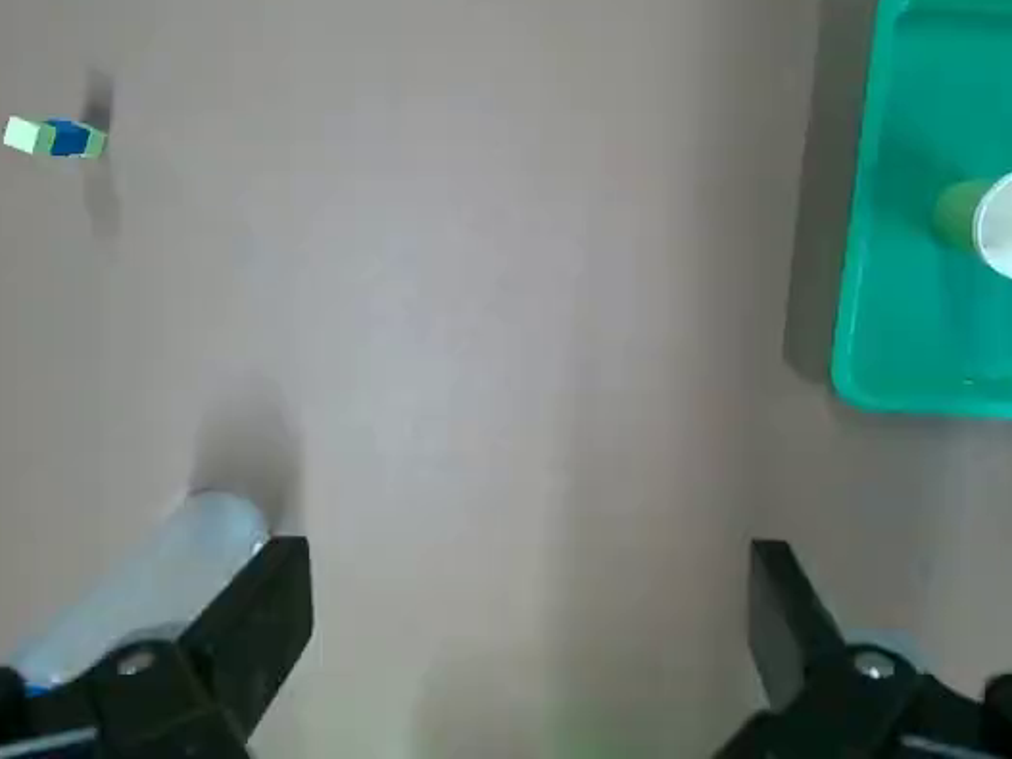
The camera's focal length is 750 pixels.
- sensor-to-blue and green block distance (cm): 53
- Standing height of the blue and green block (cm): 8
